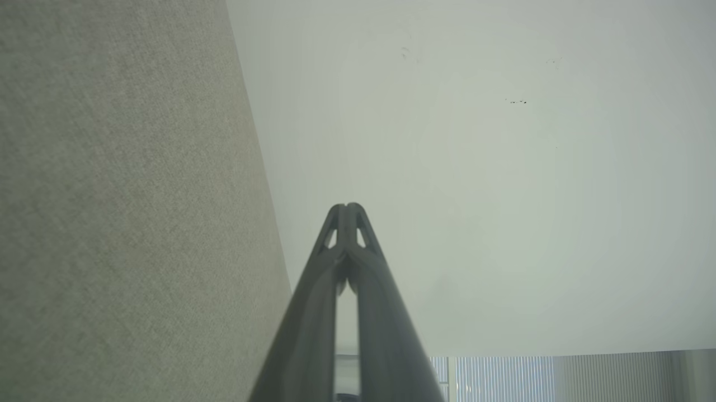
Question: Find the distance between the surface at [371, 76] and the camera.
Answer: Around 22.0 inches.

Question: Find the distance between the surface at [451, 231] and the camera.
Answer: Around 31.3 inches.

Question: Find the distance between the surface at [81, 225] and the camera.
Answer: Around 5.4 inches.

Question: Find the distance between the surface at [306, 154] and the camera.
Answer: Around 25.9 inches.

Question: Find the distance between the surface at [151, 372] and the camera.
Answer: Around 7.2 inches.

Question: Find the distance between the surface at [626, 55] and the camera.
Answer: Around 20.1 inches.

